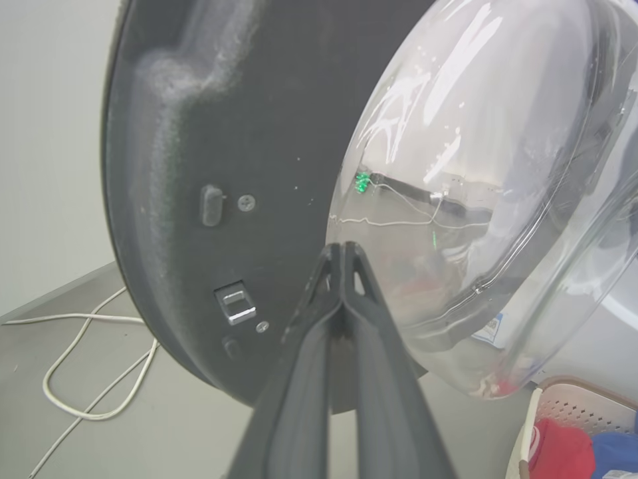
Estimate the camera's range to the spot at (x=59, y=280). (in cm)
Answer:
About 68.0 cm.
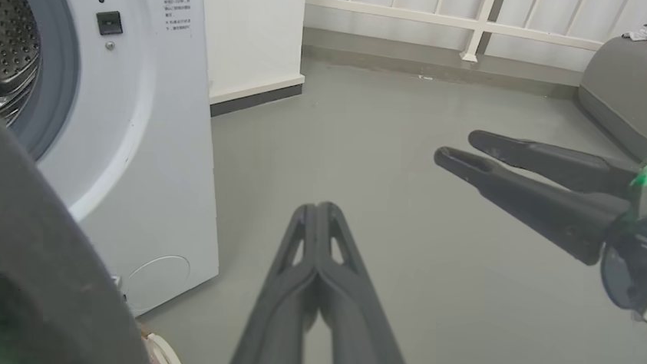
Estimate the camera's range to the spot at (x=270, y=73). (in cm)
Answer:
About 130.5 cm.
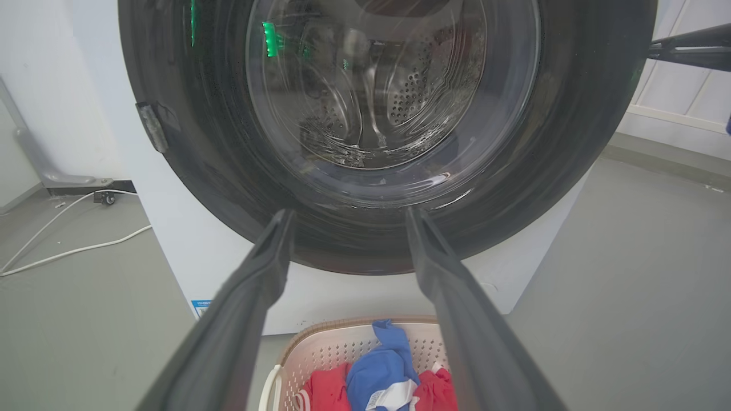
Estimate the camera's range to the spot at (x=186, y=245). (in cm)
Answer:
About 38.9 cm.
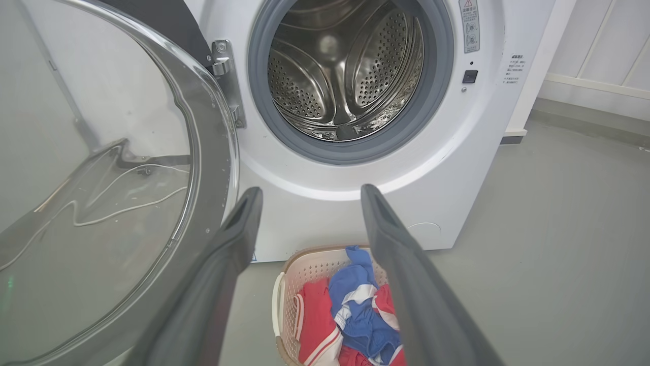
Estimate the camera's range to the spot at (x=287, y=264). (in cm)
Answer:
About 50.8 cm.
